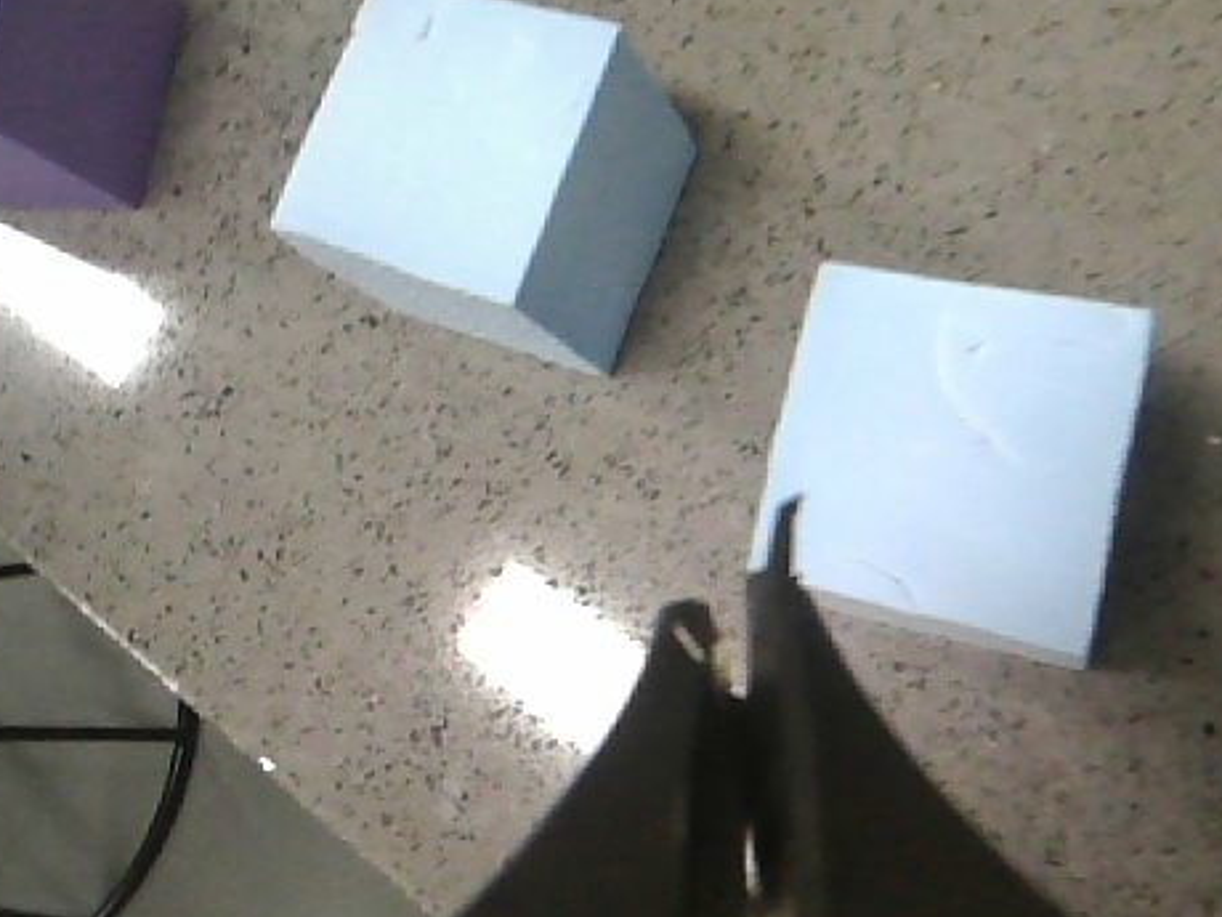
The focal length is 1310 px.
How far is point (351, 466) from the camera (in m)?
0.316
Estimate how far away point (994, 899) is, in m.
0.070
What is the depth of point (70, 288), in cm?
34.9
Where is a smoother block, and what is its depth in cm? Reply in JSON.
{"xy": [957, 418], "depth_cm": 22.4}
